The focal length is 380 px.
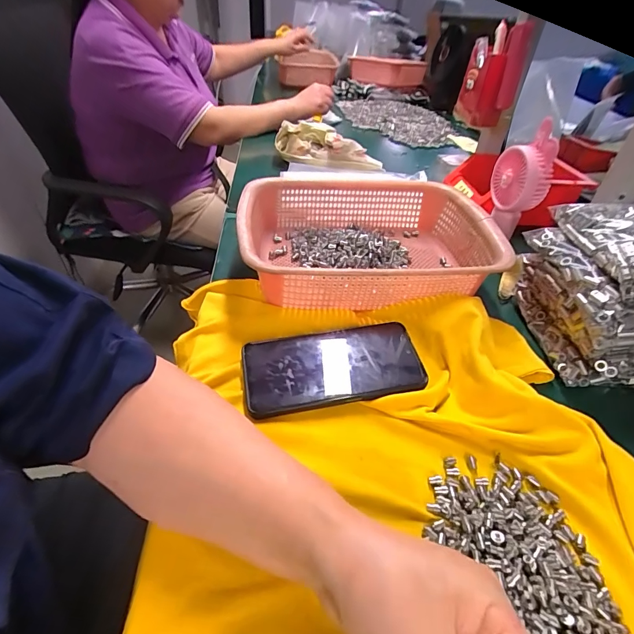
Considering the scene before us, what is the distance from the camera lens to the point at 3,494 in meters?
0.184

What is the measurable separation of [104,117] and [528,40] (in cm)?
85.7

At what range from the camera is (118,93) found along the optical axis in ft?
2.688

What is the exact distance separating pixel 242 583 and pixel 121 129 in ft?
3.207

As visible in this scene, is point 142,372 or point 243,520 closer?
point 243,520

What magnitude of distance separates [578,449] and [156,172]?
102.1 centimetres

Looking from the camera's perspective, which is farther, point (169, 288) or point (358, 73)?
point (169, 288)

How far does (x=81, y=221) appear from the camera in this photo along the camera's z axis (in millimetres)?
1090

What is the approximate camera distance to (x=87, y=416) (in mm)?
238

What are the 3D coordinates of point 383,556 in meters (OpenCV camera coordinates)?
(0.031, 0.113, 0.179)

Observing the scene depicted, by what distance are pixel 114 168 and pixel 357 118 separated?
64.9 cm

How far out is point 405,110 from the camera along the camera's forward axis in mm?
1090

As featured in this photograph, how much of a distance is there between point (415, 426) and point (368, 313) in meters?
0.140

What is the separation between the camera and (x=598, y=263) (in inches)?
13.47

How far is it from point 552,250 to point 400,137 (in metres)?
0.671

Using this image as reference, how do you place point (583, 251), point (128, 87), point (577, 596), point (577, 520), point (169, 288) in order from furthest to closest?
point (169, 288) → point (128, 87) → point (583, 251) → point (577, 520) → point (577, 596)

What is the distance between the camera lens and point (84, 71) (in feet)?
2.651

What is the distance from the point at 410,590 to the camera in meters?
0.168

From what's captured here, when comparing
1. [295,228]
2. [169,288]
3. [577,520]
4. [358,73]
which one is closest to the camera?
[577,520]

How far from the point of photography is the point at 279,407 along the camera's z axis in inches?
12.69

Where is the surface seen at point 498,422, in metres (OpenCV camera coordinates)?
(0.153, 0.089, 0.321)

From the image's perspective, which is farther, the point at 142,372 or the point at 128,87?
the point at 128,87

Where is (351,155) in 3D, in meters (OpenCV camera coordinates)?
(0.065, -0.306, 0.723)
